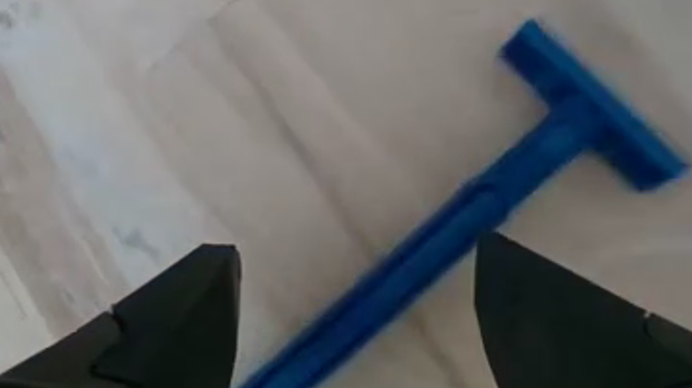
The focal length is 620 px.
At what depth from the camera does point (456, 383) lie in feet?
0.42

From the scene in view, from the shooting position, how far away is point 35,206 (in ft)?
0.47

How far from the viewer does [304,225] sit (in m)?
0.13

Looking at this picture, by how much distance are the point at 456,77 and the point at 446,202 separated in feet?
0.09

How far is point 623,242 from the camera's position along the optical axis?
0.12m

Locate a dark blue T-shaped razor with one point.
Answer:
[466,227]

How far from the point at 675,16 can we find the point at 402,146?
0.06 metres

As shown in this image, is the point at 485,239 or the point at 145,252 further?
the point at 145,252

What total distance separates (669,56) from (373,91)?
0.189 ft

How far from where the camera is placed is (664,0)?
0.406 feet

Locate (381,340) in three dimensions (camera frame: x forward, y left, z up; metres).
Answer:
(0.132, -0.007, -0.030)

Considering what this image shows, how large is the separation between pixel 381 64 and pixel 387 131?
0.047ft

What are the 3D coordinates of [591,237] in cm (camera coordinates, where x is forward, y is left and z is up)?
(12.6, -4.7, -0.8)

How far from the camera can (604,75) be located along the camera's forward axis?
0.411 feet

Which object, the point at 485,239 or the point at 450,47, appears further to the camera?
the point at 450,47

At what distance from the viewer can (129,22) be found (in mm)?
140

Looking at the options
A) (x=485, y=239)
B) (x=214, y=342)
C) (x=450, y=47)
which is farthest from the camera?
(x=450, y=47)

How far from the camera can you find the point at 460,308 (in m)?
0.13
